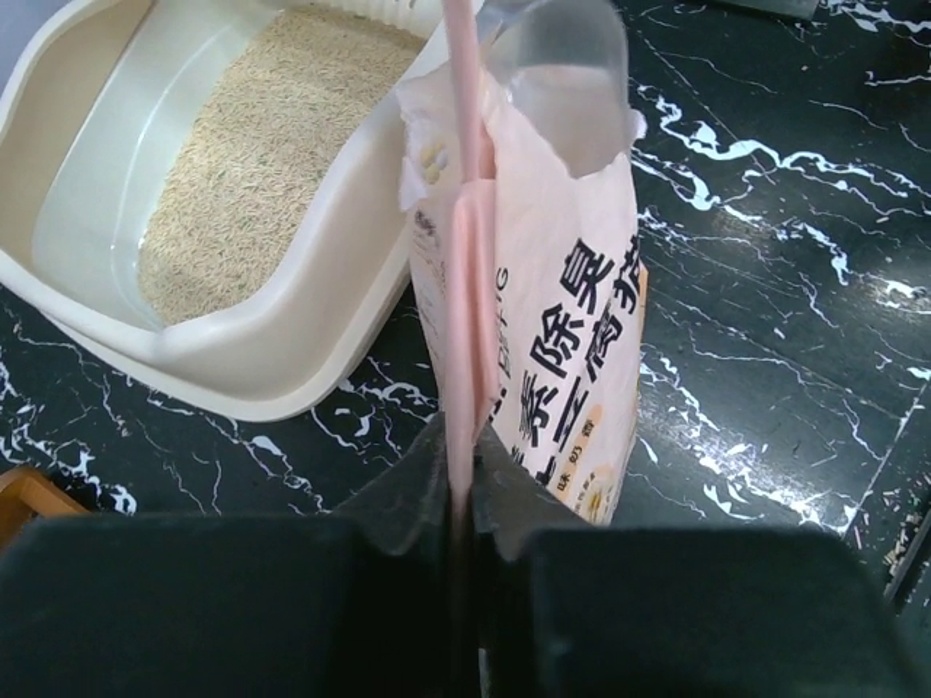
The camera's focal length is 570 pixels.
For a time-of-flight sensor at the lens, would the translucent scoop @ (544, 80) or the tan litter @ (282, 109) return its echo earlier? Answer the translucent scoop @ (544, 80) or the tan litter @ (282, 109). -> the translucent scoop
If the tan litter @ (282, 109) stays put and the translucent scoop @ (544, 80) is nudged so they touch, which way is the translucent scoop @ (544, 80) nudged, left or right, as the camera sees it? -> left
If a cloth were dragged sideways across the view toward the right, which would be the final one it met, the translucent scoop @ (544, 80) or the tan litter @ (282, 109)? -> the translucent scoop
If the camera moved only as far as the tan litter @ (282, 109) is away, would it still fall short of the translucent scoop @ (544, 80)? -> no
